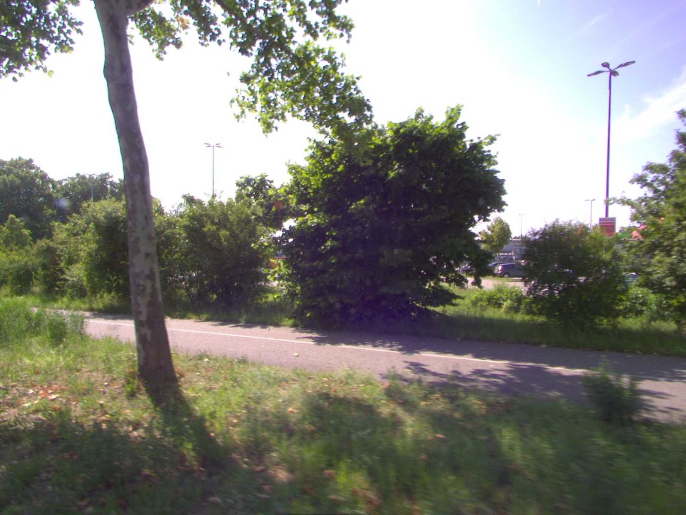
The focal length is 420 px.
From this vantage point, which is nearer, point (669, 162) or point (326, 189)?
point (669, 162)

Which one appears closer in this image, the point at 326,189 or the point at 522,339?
the point at 522,339

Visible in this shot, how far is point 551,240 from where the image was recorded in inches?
381

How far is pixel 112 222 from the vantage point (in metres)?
15.0

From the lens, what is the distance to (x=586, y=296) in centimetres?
941

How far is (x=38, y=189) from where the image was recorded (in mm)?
74433

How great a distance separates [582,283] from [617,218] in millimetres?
19534

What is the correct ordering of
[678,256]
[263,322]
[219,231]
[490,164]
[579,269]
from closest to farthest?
[678,256]
[579,269]
[490,164]
[263,322]
[219,231]

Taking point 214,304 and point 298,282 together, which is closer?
point 298,282

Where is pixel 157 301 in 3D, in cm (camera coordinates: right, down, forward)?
(-205, 47, 455)

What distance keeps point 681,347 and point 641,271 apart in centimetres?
203

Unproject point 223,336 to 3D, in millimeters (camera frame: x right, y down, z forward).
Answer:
(-2638, 1668, 9133)

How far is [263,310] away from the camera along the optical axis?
12393mm

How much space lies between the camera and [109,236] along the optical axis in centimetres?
1495

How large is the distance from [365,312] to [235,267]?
5703 mm

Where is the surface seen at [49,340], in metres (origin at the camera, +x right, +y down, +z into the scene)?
(-5.01, 1.35, 6.93)

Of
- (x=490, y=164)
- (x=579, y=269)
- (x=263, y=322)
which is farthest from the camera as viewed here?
(x=263, y=322)

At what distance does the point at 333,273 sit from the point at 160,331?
5486 mm

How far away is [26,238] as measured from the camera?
38.7 metres

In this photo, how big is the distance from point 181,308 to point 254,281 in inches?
119

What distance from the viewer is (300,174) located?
10.2 m

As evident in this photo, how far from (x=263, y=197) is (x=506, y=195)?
6.49m

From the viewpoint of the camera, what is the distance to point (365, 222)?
972 cm
